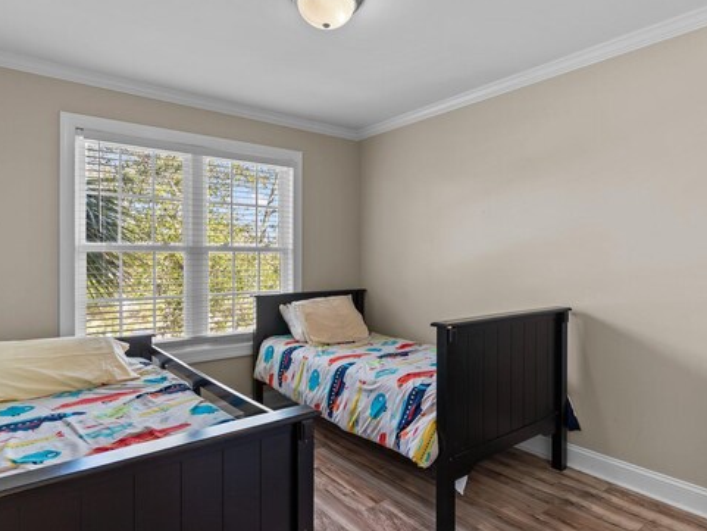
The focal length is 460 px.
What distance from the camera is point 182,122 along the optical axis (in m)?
3.30

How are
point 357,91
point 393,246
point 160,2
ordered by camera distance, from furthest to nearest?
point 393,246, point 357,91, point 160,2

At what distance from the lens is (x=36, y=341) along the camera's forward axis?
8.25 ft

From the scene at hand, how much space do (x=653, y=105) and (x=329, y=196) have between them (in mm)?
2507

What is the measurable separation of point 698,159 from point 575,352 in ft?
3.93

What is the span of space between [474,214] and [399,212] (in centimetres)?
80

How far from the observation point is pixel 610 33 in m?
2.33

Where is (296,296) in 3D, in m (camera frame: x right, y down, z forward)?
(-0.47, 0.25, 3.80)

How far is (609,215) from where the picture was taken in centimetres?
249

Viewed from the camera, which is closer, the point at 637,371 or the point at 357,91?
the point at 637,371

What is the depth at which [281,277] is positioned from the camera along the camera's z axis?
3870 mm

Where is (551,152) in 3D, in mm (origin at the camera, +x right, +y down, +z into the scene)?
(1219, -694, 2760)

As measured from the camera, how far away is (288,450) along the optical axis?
55.1 inches

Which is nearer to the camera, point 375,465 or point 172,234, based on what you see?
point 375,465

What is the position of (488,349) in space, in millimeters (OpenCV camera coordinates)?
(661, 407, 2216)

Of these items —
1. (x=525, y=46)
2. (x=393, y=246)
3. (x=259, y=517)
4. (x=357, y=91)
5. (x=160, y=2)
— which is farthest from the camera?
(x=393, y=246)

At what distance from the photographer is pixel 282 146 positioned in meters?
3.79

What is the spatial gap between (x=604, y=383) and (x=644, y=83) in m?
1.63

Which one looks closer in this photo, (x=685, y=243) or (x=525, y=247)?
(x=685, y=243)

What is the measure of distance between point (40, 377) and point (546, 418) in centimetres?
267

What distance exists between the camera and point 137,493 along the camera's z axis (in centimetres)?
115

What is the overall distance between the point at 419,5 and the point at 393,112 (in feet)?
5.22

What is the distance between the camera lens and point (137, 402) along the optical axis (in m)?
2.16
